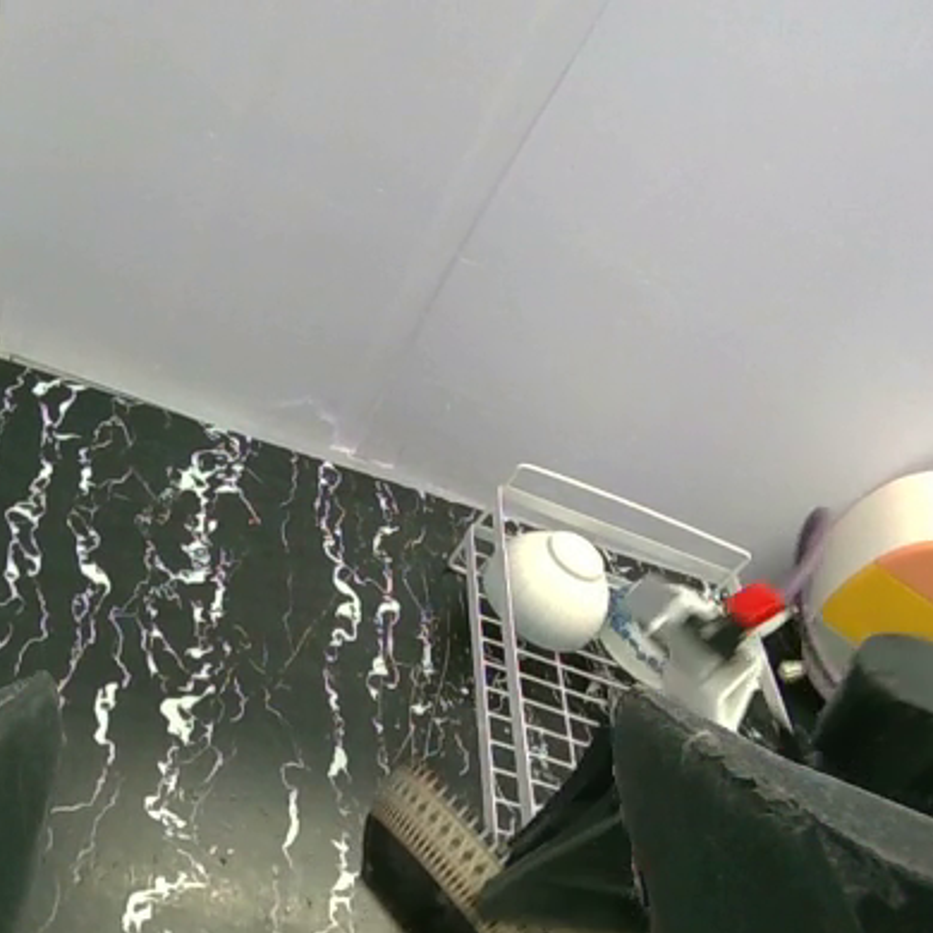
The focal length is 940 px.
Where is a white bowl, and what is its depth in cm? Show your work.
Location: (558, 580)
Edge pixels: (484, 592), (608, 592)
Size in pixels = 608 - 484 = 124 px
Physical size ≈ 10.6 cm
Distance from the camera = focal length · physical size / size in pixels = 940 · 10.6 / 124 = 80.4 cm
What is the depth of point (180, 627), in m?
0.73
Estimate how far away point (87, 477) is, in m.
0.80
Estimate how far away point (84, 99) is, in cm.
74.2
